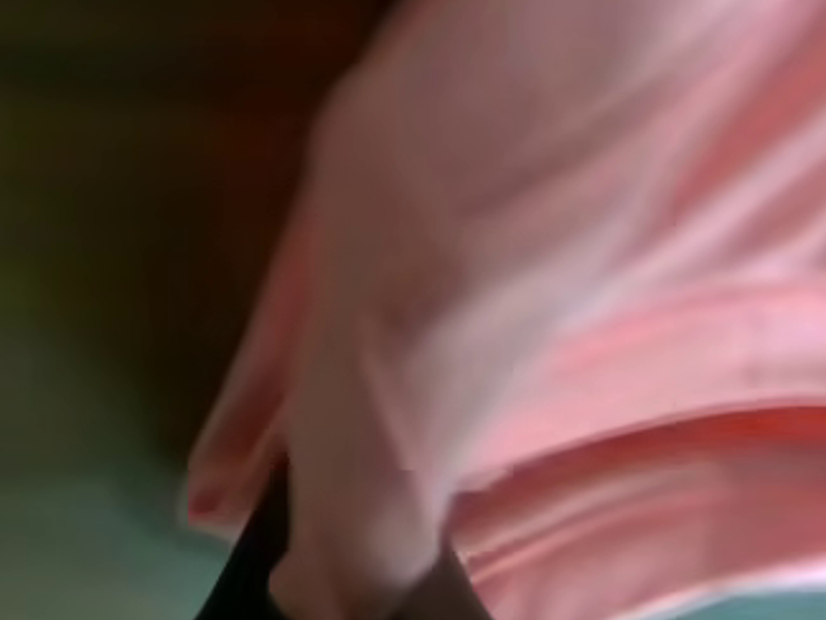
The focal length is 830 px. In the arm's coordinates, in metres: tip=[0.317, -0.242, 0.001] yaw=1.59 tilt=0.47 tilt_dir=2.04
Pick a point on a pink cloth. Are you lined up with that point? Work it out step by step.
Pink cloth: pixel (710, 331)
Where the gripper would land: (307, 438)
Offset right in the image: about 0.070 m
Offset up in the image: about 0.003 m
Image right, in the arm's axes = (cos(yaw), sin(yaw)) = (cos(1.59), sin(1.59)) = (-0.019, 1.000)
Image up, in the arm's axes = (-sin(yaw), cos(yaw)) = (-1.000, -0.019)
Move = offset right * image right + offset up * image up = 0.070 * (-0.019, 1.000) + 0.003 * (-1.000, -0.019) = (-0.004, 0.070) m
Target = tip + move = (0.317, -0.242) + (-0.004, 0.070) = (0.313, -0.172) m
Length of the move = sqrt((-0.004)^2 + 0.070^2) = 0.070 m
Lined up (within 0.02 m)? 0.070 >= 0.02, so no
